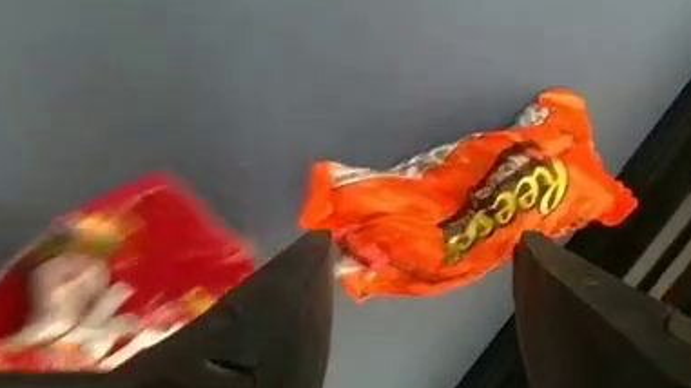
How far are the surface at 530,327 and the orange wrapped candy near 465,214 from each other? 2.5 cm
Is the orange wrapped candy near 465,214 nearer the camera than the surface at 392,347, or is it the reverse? the orange wrapped candy near 465,214
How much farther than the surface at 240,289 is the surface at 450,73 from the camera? 3.4 cm
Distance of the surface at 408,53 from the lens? 11.0 cm
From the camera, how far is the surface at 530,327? 9.8 cm
